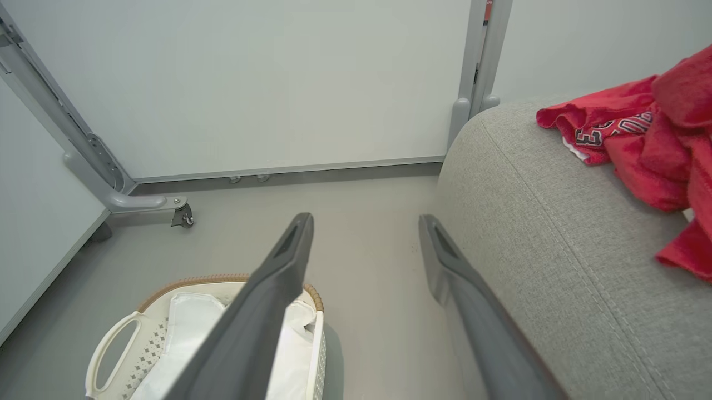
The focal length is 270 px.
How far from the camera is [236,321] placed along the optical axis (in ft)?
0.213

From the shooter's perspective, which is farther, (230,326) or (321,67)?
(321,67)

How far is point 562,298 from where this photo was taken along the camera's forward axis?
0.205m

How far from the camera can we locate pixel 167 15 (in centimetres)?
52.8

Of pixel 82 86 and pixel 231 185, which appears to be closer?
pixel 82 86

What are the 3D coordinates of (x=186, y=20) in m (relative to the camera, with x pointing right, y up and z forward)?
(-0.340, 0.361, 0.534)

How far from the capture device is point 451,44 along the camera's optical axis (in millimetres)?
569

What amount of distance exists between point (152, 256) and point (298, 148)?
46.4 centimetres

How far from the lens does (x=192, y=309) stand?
448mm

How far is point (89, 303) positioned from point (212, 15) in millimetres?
690

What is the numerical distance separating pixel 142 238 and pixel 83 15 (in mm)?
531

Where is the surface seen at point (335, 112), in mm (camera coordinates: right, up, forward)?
(-47, 212, 669)

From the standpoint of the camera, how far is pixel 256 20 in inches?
21.14

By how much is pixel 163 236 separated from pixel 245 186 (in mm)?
259

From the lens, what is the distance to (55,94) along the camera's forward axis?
2.024 ft

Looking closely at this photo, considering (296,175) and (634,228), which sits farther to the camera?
(296,175)

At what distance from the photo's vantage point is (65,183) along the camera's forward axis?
60.5 centimetres

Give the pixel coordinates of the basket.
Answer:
(117, 344)
